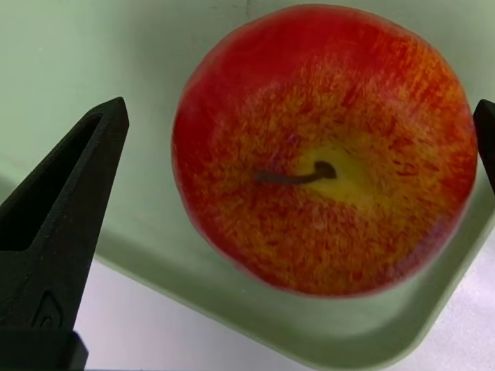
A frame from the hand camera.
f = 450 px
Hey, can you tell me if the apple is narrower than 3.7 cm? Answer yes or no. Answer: No.
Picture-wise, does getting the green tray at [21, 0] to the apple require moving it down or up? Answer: Down.
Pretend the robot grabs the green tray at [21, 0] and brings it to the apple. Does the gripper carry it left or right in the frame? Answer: Right.
